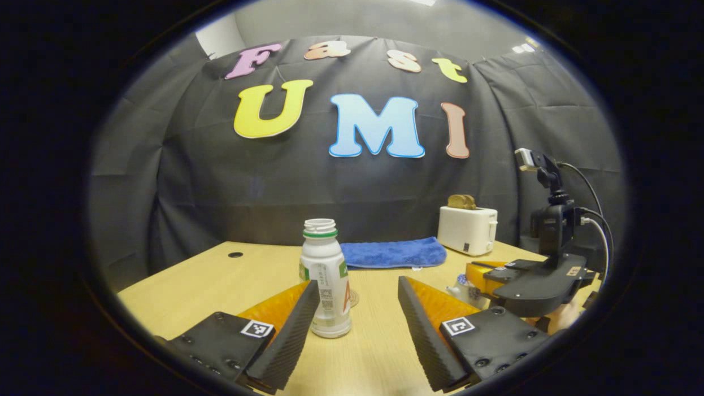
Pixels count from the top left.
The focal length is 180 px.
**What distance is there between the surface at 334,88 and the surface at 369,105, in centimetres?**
17.6 cm.

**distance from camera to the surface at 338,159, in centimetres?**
64.1 cm.

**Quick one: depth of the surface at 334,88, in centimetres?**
63.7 cm.

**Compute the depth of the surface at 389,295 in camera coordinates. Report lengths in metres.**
0.323 m.

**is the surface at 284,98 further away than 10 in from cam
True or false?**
True.

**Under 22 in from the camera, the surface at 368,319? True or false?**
True.

